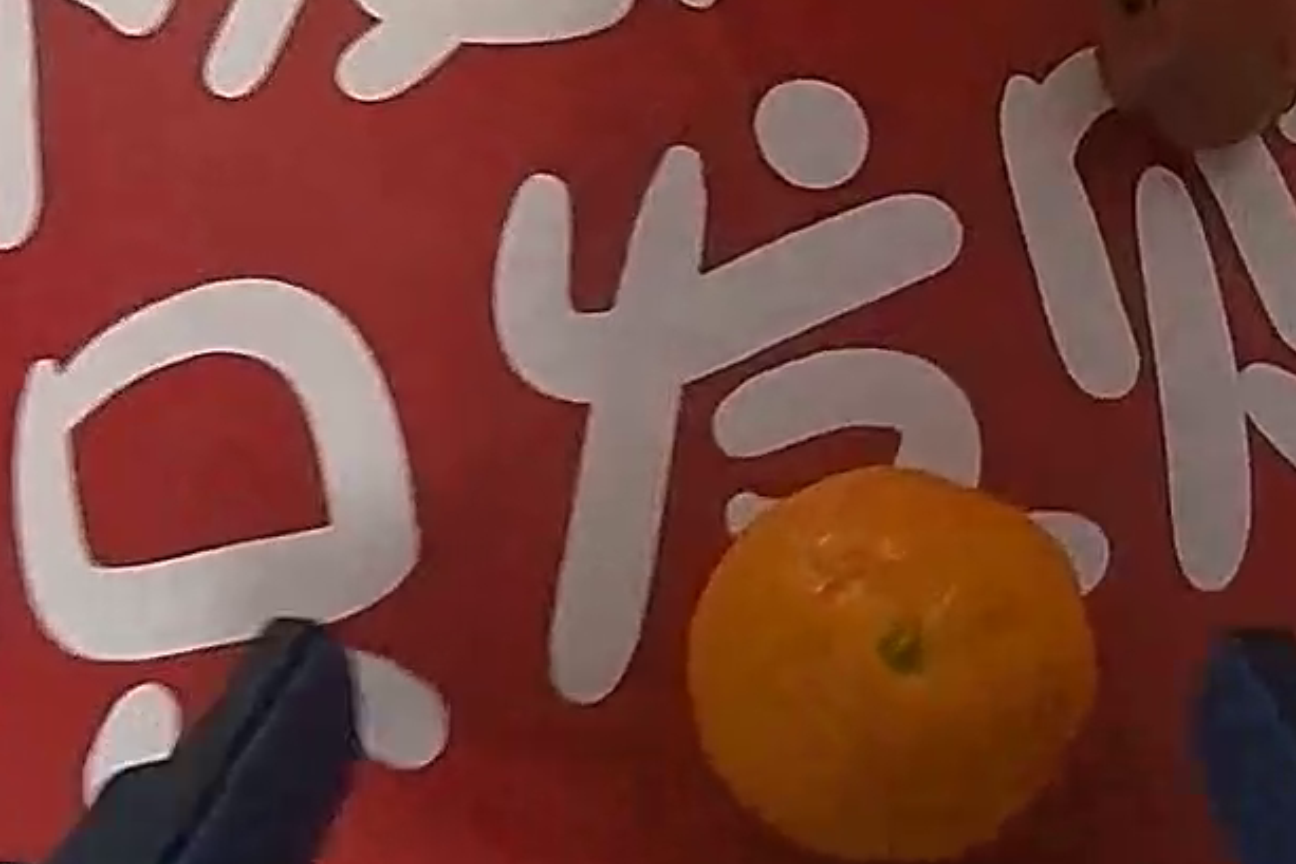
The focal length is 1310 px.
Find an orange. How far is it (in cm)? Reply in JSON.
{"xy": [891, 645], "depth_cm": 11.4}
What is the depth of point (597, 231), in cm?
17.1
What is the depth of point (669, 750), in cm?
14.5
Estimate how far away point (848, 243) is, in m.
0.169
